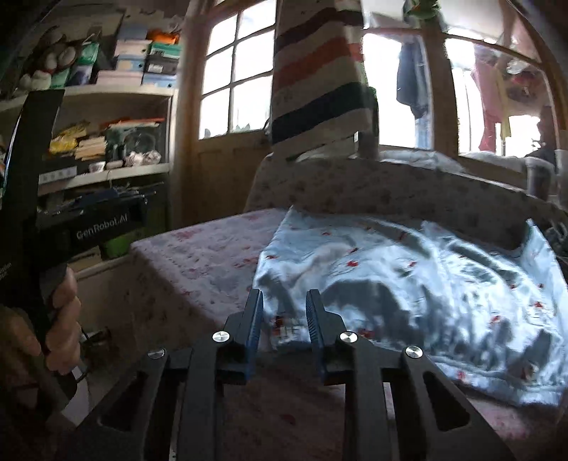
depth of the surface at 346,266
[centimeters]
22.2 cm

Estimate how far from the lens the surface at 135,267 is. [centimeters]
25.2 cm

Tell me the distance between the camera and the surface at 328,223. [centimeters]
40.3 cm

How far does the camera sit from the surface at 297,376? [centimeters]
10.9 cm

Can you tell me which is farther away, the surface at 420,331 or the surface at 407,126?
the surface at 407,126

